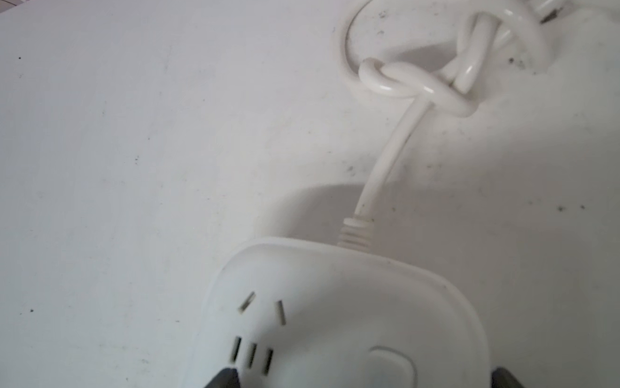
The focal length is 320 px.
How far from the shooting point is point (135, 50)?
244 millimetres

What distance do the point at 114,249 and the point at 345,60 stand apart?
160mm

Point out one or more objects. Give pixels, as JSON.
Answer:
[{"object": "white cord", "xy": [422, 86]}, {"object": "white socket block", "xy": [345, 317]}]

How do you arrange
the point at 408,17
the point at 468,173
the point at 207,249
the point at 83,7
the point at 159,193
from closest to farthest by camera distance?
the point at 468,173
the point at 408,17
the point at 207,249
the point at 159,193
the point at 83,7

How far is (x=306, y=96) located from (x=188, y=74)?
0.088 metres

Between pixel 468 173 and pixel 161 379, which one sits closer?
pixel 468 173

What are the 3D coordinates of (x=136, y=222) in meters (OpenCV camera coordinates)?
(-0.094, 0.015, 0.195)

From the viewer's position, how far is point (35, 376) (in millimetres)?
203

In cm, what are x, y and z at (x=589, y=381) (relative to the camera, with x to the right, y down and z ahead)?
(8.2, 5.2, 7.9)

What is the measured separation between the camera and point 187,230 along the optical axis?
0.175 meters

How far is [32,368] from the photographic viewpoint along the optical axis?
0.677ft

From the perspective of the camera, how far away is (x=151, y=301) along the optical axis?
0.572ft

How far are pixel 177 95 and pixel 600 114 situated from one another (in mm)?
212

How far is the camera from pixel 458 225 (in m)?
0.108

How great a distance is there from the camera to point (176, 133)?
199mm

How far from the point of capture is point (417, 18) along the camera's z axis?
13.8 centimetres

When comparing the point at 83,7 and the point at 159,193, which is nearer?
the point at 159,193

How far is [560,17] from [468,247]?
0.292 feet
